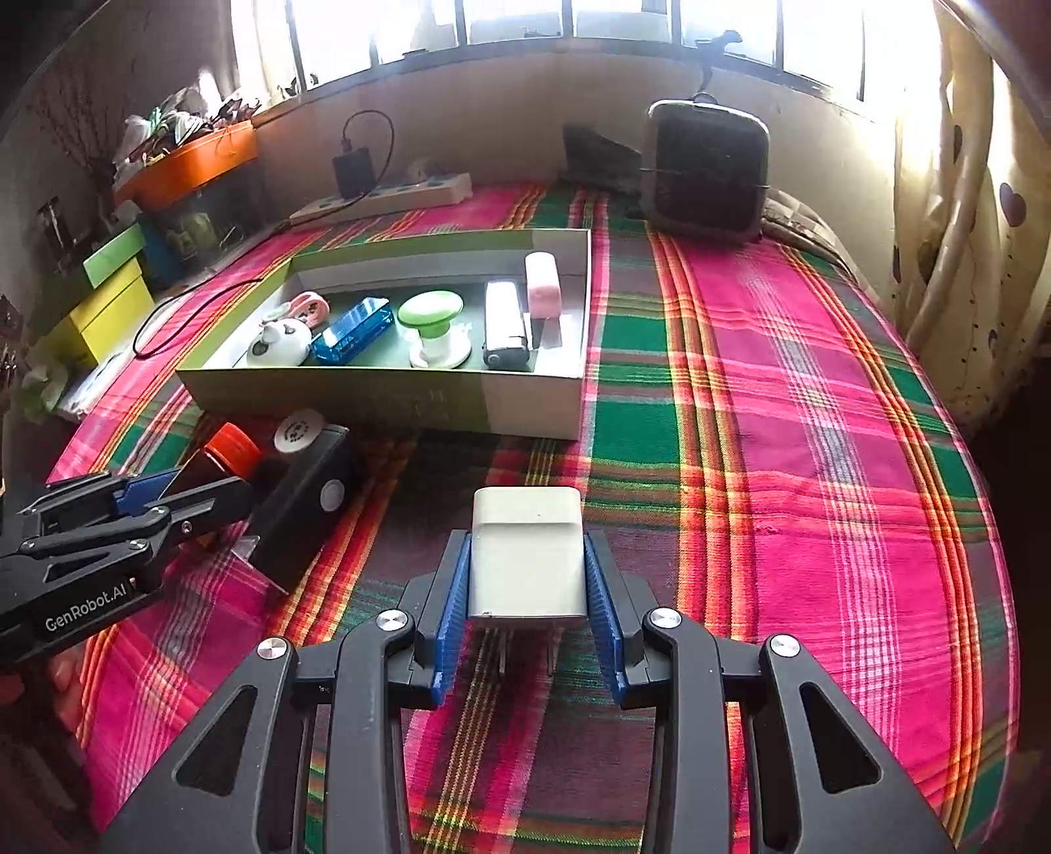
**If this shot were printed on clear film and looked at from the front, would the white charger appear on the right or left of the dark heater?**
left

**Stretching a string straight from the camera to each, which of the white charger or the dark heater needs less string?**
the white charger

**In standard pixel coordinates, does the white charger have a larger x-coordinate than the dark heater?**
no

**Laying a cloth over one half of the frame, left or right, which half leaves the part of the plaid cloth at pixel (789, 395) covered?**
right

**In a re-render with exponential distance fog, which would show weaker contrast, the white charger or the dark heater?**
the dark heater

